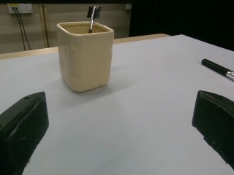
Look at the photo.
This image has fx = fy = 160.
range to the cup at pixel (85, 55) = 0.252 meters
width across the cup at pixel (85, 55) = 0.093 meters
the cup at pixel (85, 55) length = 0.134 meters
